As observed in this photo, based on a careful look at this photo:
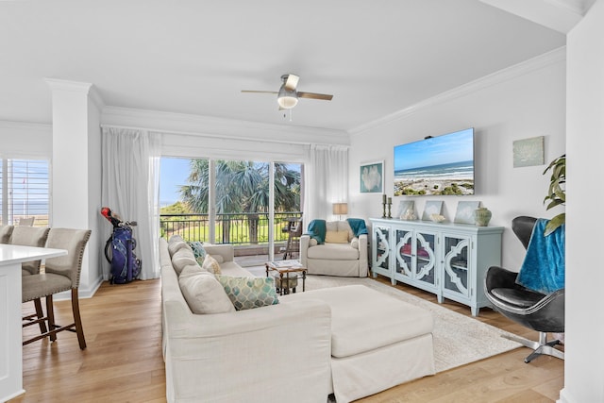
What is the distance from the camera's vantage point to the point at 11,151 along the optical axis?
570 cm

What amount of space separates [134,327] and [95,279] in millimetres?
1743

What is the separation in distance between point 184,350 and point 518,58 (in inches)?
148

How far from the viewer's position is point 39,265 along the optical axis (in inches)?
106

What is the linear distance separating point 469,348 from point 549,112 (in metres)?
2.34

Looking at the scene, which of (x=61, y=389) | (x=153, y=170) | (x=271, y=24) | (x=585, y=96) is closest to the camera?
(x=585, y=96)

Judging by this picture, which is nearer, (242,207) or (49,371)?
(49,371)

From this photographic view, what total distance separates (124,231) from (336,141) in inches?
159

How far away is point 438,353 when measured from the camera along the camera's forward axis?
2463 mm

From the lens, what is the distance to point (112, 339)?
2.73 metres

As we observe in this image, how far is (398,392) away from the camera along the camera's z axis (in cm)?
199

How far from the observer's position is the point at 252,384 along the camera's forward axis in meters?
1.65

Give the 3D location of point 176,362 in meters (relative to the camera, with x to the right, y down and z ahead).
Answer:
(-0.60, 0.77, 1.51)

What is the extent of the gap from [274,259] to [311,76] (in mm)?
3530

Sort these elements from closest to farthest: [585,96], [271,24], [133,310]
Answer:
[585,96], [271,24], [133,310]

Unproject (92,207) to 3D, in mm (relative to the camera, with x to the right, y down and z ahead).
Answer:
(-2743, 74, 4121)

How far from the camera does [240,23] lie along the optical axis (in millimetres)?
2473

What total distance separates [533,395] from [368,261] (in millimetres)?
3492

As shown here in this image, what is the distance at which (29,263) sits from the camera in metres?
2.73

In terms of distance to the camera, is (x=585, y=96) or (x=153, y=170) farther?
(x=153, y=170)

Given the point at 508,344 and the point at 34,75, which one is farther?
the point at 34,75

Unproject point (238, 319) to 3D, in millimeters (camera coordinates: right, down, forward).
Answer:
(-331, 612, 1631)

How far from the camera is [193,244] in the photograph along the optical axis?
10.6 feet
